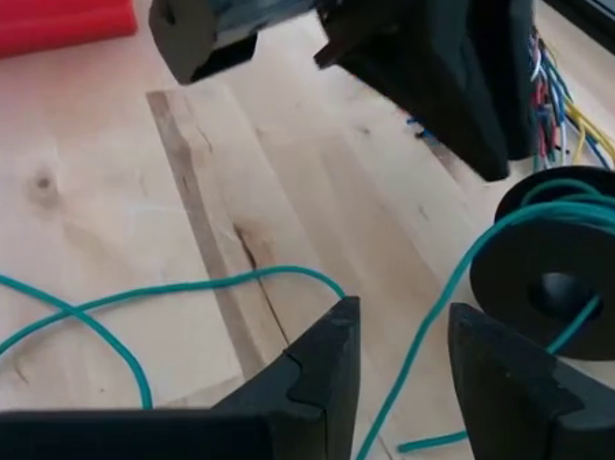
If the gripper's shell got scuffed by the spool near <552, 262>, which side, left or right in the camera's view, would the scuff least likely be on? left
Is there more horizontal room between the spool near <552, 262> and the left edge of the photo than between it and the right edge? yes
